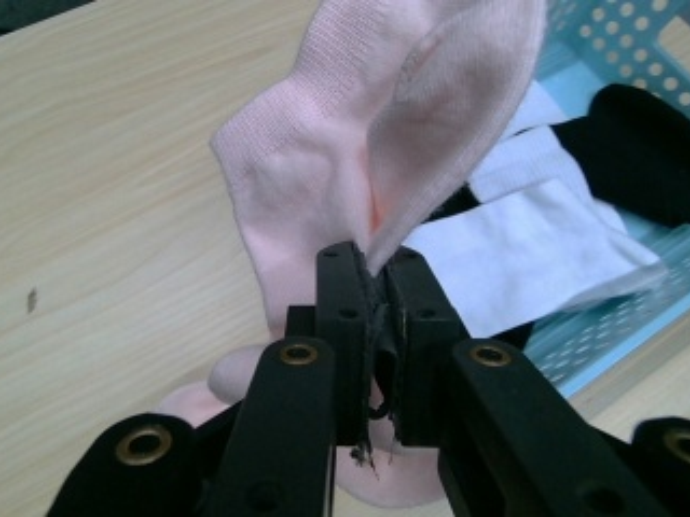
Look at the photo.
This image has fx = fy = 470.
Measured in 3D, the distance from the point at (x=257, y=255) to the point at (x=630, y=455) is 12.0 cm.
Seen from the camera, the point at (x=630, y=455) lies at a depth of 6.3 cm.
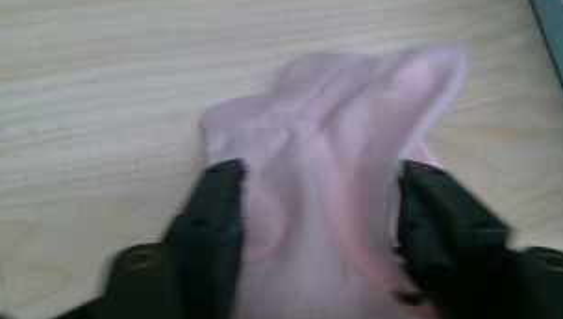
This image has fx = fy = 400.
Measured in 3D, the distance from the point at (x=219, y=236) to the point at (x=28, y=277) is 11.2 cm.
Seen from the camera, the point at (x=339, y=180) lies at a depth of 11.7 cm.
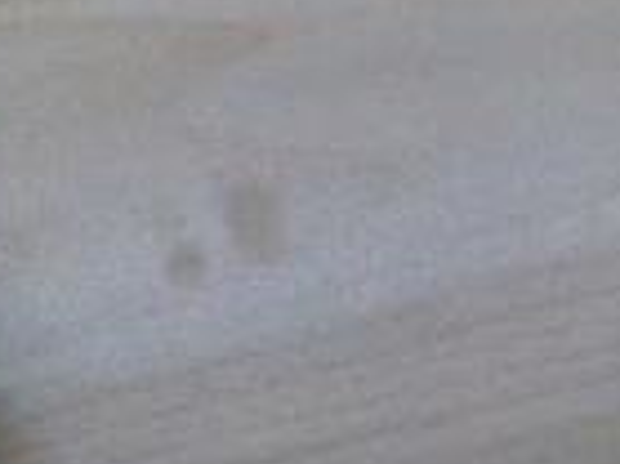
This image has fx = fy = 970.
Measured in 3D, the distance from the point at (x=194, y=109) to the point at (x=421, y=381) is 4.1 cm.
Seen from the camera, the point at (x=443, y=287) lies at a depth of 10.4 cm.
